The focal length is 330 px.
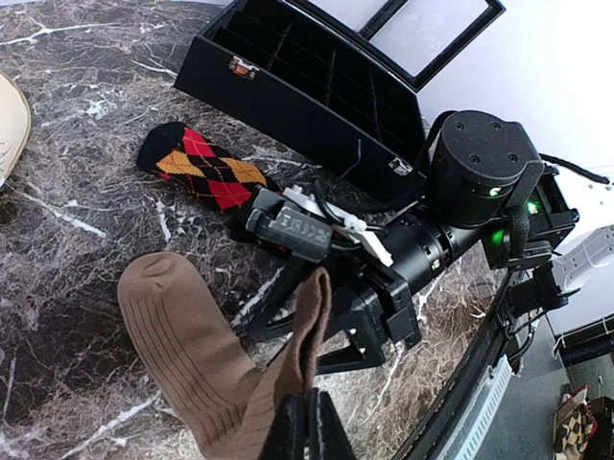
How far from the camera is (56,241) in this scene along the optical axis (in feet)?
0.685

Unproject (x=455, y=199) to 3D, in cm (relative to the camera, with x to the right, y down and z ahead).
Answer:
(10.0, -2.0, 19.3)

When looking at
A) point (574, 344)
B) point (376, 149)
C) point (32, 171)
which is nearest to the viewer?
point (32, 171)

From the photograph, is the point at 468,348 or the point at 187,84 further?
the point at 468,348

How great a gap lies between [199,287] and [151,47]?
1.049ft

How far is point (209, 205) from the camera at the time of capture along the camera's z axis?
29.9cm

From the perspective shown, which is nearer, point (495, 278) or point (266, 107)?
point (266, 107)

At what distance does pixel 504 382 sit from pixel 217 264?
0.510m

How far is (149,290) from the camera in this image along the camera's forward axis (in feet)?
0.739

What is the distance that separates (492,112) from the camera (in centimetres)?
68.4

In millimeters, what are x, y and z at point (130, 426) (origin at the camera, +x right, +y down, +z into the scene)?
(-119, 139, 184)

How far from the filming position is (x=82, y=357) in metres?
0.187

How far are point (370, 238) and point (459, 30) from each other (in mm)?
519

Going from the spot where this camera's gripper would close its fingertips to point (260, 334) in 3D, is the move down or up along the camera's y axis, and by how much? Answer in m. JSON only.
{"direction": "down", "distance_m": 0.026}

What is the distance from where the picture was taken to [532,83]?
0.587 meters

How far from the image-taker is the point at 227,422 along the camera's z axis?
20.4 cm

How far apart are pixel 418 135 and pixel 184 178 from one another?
1.203 feet

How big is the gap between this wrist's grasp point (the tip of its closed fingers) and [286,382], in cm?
1.1

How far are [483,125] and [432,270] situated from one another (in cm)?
10.9

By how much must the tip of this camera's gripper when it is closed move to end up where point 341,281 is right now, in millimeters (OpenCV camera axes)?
(25, -22, 115)

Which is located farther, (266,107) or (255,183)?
(266,107)

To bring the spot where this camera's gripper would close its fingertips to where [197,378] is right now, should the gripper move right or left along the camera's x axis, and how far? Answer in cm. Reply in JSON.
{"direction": "left", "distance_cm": 7.7}

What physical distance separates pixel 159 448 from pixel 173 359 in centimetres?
6.9

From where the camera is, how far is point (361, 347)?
202 mm

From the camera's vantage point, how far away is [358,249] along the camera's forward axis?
214 mm

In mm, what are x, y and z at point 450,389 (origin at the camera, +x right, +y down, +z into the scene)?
(203, 212, 374)

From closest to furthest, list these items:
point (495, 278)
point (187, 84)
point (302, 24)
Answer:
point (187, 84)
point (302, 24)
point (495, 278)
